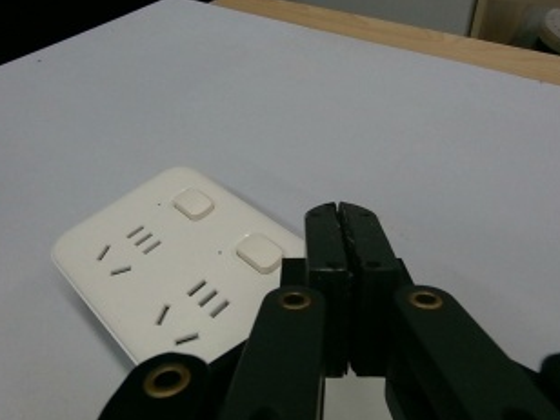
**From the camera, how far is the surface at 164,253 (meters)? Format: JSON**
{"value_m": 0.15}

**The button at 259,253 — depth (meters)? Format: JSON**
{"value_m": 0.15}

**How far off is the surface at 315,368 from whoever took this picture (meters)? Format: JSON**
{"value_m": 0.05}

